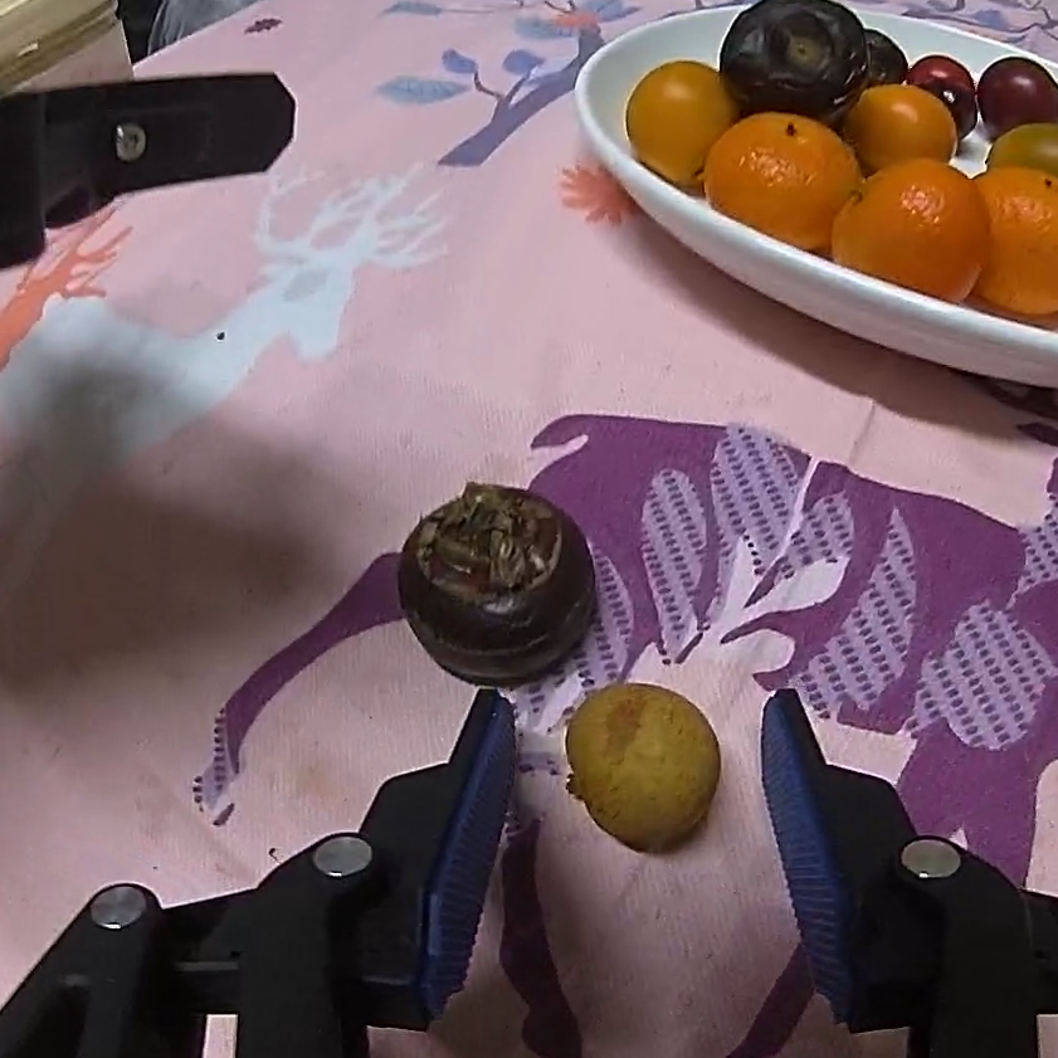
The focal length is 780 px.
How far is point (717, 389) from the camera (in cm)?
18.2
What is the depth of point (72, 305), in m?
0.218
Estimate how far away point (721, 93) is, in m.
0.207
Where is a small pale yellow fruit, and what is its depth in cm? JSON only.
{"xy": [638, 746], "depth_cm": 11.2}
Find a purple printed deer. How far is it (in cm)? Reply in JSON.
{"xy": [932, 622], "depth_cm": 14.5}
